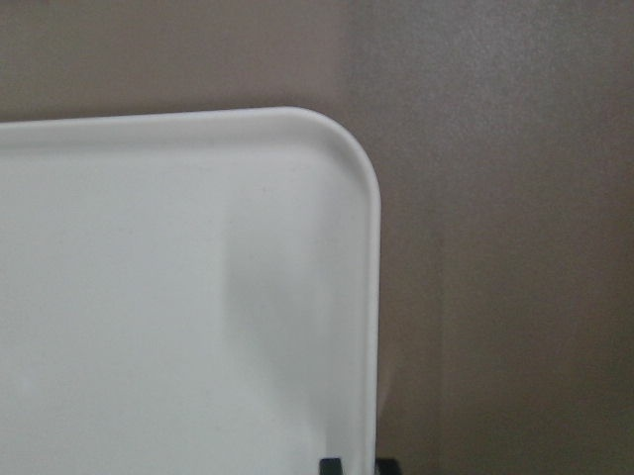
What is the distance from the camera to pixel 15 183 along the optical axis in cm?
19.8

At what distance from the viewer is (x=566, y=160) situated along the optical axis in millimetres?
149

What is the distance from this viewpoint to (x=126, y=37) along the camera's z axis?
193 mm

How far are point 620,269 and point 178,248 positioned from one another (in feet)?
0.506

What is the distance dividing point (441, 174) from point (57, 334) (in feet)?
0.545

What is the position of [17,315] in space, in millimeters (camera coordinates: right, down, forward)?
(-129, 34, 195)

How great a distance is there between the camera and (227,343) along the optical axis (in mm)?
174

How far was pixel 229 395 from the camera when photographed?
173 millimetres

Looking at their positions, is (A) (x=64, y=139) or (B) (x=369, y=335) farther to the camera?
(A) (x=64, y=139)

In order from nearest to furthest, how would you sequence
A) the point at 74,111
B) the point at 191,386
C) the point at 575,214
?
1. the point at 575,214
2. the point at 191,386
3. the point at 74,111

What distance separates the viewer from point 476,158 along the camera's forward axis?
15.6cm

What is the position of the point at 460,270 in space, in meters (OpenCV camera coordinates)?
(0.048, 0.012, 0.156)

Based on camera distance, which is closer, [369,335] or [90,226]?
[369,335]

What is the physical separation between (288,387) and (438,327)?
59 millimetres

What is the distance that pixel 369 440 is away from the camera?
0.159 m

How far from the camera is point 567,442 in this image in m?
0.147

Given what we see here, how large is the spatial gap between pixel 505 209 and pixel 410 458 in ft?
0.302

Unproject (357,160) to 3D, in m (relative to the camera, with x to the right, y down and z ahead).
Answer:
(0.014, -0.027, 0.162)

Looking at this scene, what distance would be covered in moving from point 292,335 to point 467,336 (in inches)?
2.42

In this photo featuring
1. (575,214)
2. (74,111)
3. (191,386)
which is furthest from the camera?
(74,111)

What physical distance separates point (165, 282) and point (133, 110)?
0.074m

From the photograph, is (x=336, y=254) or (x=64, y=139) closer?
(x=336, y=254)

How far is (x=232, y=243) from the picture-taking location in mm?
175
